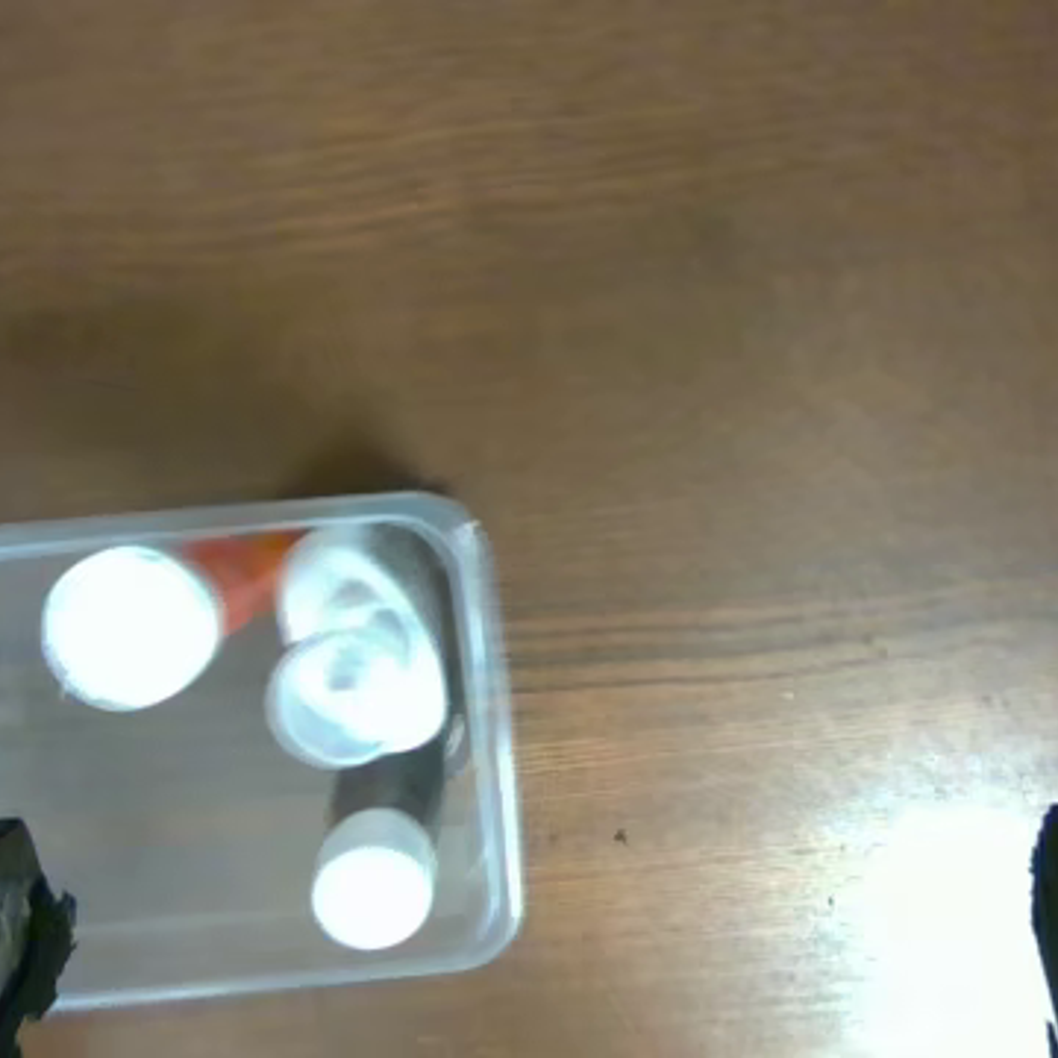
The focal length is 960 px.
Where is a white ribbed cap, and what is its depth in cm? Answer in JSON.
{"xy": [377, 865], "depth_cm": 24.0}
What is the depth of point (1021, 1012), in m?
0.38
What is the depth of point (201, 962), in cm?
37.1
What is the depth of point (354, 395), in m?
0.34
